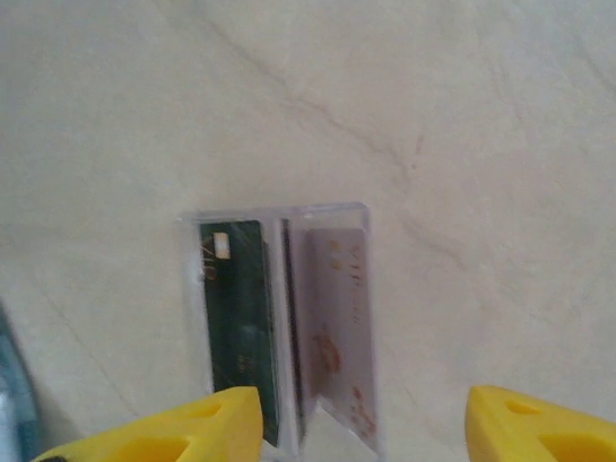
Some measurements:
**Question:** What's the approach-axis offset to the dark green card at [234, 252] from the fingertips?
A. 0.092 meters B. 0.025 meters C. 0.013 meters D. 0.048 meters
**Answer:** A.

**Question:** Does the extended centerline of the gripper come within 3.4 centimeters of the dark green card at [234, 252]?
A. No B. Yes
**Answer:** A.

